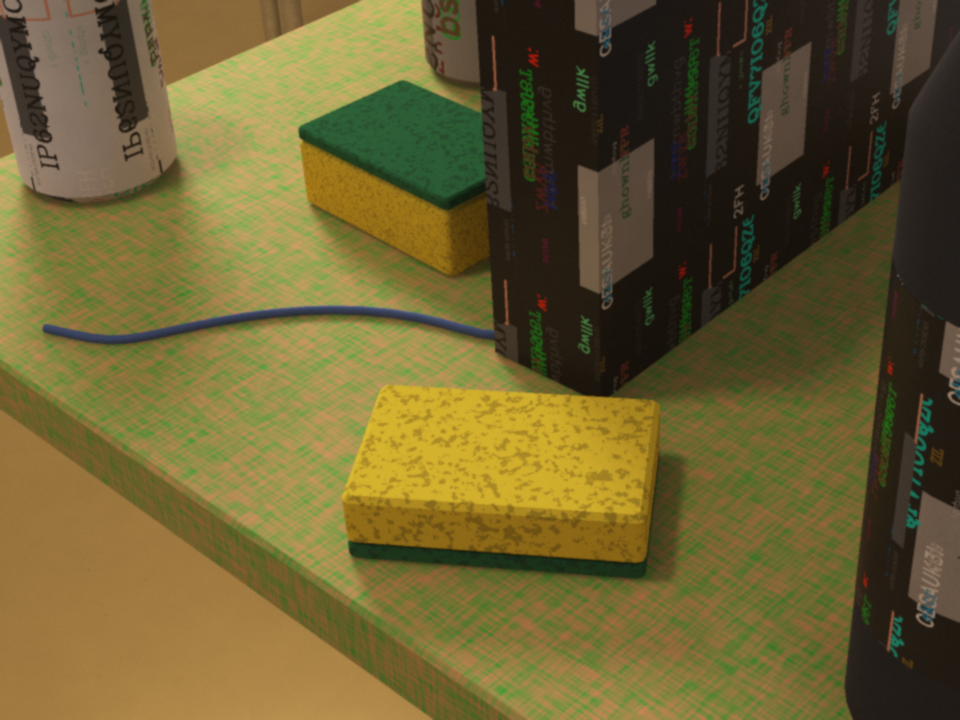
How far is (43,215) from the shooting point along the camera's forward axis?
2.425ft

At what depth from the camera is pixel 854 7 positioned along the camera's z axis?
635mm

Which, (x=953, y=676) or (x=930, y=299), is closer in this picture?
(x=930, y=299)

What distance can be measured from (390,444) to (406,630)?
2.63 inches

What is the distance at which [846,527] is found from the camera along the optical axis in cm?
54.0

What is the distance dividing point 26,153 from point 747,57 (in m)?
0.336

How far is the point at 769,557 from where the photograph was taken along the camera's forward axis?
0.530 meters

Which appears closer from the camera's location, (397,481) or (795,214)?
(397,481)

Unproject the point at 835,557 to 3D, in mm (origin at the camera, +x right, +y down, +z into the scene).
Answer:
(116, 64, 529)

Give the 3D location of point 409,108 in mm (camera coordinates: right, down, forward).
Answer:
(-31, -112, 722)

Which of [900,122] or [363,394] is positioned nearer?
[363,394]

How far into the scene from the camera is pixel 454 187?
662 millimetres

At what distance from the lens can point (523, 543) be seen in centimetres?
52.3

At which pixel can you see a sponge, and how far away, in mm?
[506,481], 527 mm

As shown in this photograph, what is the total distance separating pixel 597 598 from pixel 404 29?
45.4cm

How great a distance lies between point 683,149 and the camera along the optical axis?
0.580 m

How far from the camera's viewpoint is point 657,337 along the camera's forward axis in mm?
615

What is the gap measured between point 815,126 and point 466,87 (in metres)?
0.230
